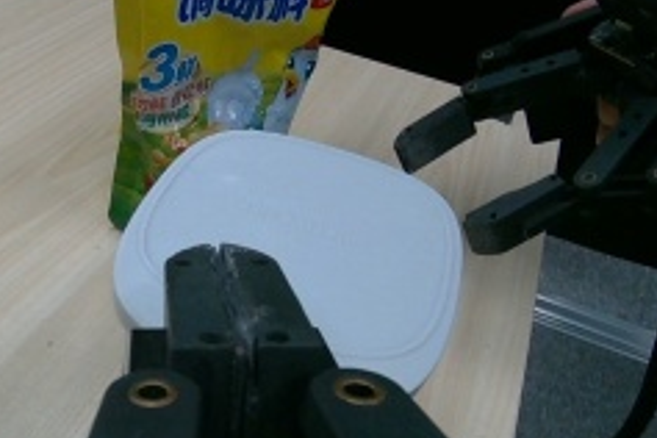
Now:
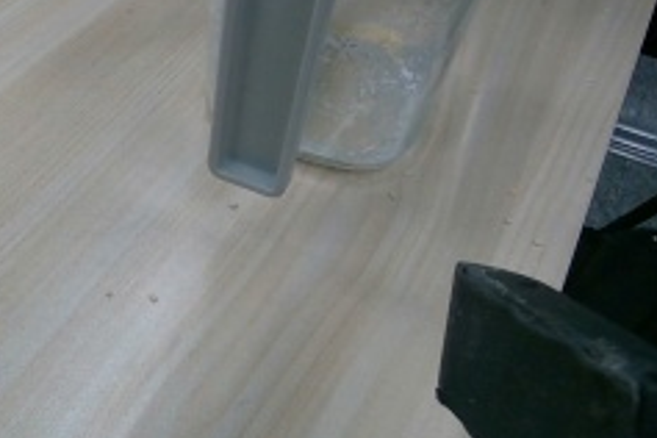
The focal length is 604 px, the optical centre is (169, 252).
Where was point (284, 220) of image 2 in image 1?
out of view
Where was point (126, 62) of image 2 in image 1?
[42, 413]
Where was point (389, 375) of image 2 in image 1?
out of view
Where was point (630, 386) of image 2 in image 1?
on the gripper
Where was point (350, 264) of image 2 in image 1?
out of view
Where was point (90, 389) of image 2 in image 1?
out of view
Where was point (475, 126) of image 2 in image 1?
out of view
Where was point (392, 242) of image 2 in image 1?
out of view
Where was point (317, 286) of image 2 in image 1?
out of view
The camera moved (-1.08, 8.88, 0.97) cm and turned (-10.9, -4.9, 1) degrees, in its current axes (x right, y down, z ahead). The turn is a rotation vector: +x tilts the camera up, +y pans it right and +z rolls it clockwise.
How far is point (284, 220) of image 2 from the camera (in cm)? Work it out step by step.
In image 1: out of view, so can't triangulate
Depth ≈ 18.4 cm
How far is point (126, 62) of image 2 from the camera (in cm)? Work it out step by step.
In image 1: (42, 413)
Lens distortion: small
Without the rotation = (42, 413) rotated by (10.9, 4.9, -1) degrees = (100, 295)
Disparity in y = 295 − 62 = 233 px
Pixels from centre = 295 − 252 = 43 px
Depth = (focal length × move down − pixels from centre × move ahead) / disparity = (604 × 8.88 − 43 × 0.97) / 233 = (5363.52 − 41.71) / 233 = 5321.81 / 233 = 22.8 cm
